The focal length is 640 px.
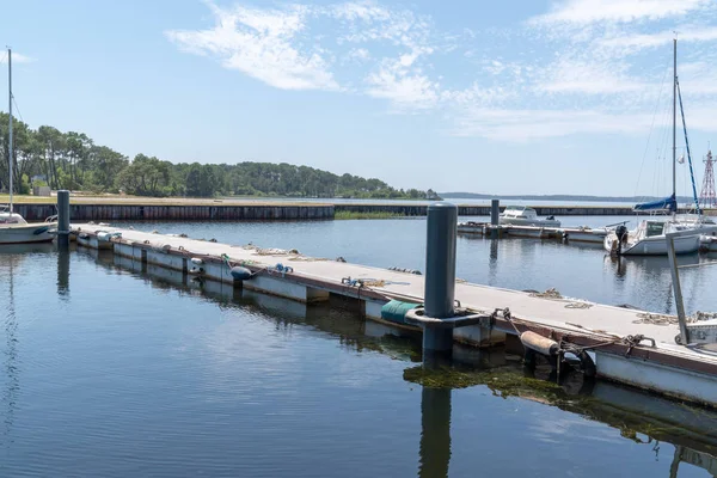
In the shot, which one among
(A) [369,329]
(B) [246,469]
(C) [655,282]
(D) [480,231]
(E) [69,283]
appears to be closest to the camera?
(B) [246,469]

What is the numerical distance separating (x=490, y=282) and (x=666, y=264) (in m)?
15.4

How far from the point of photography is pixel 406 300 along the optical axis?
17266 millimetres

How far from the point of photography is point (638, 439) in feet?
35.3

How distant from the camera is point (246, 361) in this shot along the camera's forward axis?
14.9m

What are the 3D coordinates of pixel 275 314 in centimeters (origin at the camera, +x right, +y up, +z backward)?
(-264, -241, -2044)

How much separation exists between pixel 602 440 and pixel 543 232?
1993 inches

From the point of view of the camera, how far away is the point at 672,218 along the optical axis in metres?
50.2

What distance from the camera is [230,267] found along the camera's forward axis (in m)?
25.2

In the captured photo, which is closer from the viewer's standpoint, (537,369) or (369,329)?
(537,369)

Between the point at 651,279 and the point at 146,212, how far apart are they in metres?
56.2

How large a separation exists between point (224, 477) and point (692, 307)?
20358 mm

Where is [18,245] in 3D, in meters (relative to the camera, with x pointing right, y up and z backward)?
(-21.45, -0.41, -40.59)

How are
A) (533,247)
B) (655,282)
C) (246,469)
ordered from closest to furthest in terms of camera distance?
(246,469), (655,282), (533,247)

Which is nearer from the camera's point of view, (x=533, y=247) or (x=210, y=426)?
(x=210, y=426)

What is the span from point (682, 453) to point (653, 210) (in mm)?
49837

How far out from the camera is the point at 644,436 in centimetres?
1083

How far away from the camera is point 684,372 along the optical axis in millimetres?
11547

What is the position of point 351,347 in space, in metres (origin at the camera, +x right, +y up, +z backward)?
(-0.17, -2.79, -16.58)

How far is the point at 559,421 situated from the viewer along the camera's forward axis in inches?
452

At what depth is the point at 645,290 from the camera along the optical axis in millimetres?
28656

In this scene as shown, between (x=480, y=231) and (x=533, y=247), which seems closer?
(x=533, y=247)

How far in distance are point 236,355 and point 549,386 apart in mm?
7199
